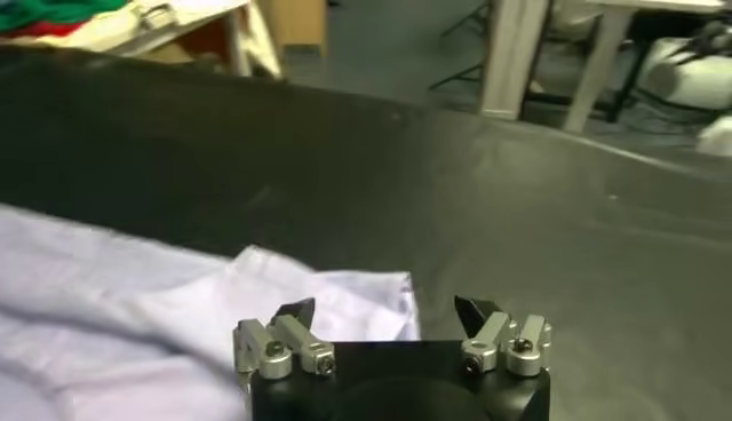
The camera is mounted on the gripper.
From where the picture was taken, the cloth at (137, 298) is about 291 millimetres away.
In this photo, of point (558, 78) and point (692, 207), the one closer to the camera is point (692, 207).
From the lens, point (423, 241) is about 364 millimetres away.
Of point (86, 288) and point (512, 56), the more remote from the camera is point (512, 56).
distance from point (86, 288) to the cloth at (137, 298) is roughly 53 millimetres
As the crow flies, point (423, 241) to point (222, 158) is 268 millimetres.
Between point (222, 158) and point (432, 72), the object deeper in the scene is point (432, 72).
